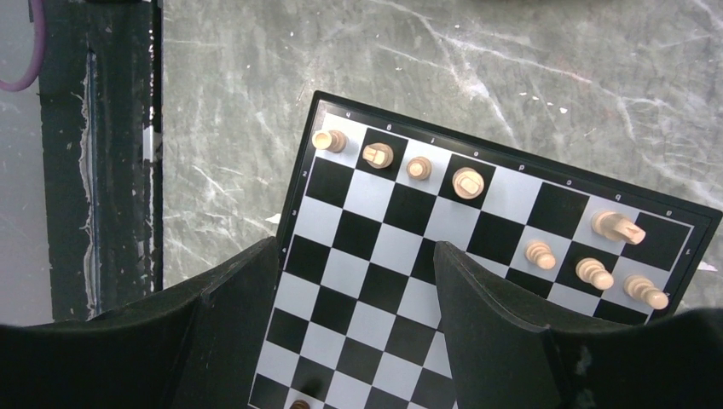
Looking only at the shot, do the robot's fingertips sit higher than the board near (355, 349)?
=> yes
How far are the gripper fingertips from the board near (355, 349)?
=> 0.172 m
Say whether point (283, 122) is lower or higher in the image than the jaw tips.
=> higher
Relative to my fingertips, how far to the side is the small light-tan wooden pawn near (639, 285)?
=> 0.178 m right
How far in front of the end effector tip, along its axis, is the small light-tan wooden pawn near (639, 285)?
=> 0.029 m
